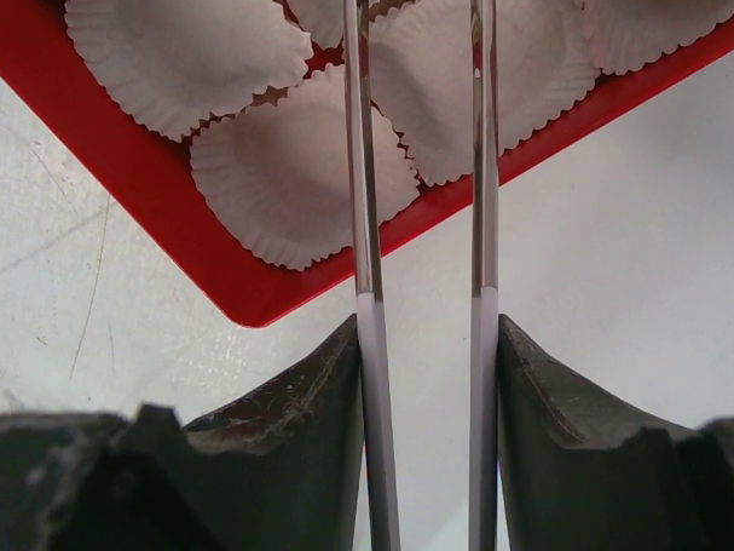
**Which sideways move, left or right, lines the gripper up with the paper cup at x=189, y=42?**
left

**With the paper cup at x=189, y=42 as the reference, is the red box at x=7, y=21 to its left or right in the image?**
left

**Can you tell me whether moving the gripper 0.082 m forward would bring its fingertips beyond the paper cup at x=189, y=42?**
Nope

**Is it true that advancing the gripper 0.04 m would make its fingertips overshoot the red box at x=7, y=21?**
Nope

